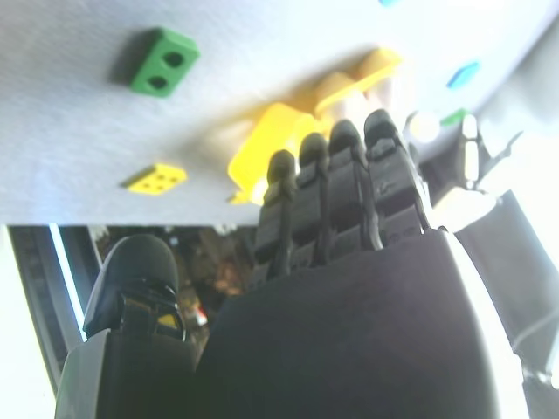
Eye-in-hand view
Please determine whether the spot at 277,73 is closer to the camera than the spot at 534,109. yes
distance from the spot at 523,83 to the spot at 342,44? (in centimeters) about 38.7cm
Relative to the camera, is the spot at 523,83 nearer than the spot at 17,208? no
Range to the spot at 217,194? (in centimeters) about 40.3cm
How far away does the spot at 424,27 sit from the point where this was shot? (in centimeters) about 25.1cm
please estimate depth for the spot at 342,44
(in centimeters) about 22.7cm
